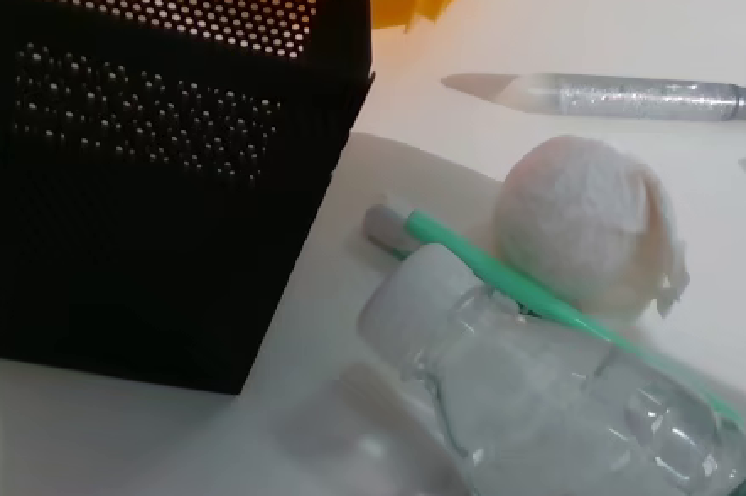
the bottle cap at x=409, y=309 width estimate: 0.7 inches.
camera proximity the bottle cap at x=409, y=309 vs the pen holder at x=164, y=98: The pen holder.
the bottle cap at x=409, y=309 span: 1.2 inches.
